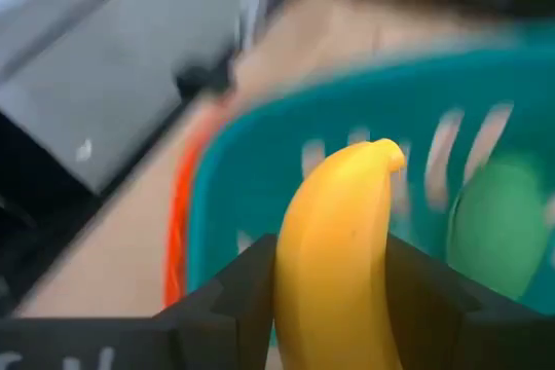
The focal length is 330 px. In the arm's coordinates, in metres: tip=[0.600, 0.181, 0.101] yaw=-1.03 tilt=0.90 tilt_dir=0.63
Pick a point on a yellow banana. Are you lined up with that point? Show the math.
Yellow banana: pixel (332, 257)
Where the gripper would land if lowered vertically: (329, 243)
Error right in the picture ≈ 0.000 m
Error up in the picture ≈ -0.012 m
Picture right, in the arm's axes = (cos(yaw), sin(yaw)) = (cos(-1.03), sin(-1.03)) = (0.515, -0.857)
Picture up, in the arm's axes = (-sin(yaw), cos(yaw)) = (0.857, 0.515)
Move = error right × picture right + error up × picture up = 0.000 × (0.515, -0.857) + (-0.012) × (0.857, 0.515) = (-0.010, -0.006) m
Goal = tip + move = (0.600, 0.181) + (-0.010, -0.006) = (0.590, 0.175) m
Distance to move = √((-0.010)² + (-0.006)²) = 0.012 m
Lined up (within 0.02 m)? 0.012 < 0.02, so yes
